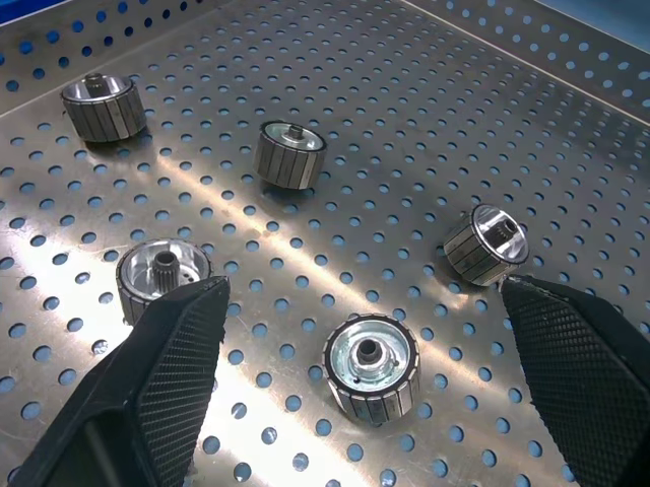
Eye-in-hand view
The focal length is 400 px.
How far off is the metal roller seen at (103,103) from whoever took this picture?
Answer:
Around 20.9 cm.
open gripper how much for the metal roller seen at (103,103)?
Answer:
Just about 3.7 cm.
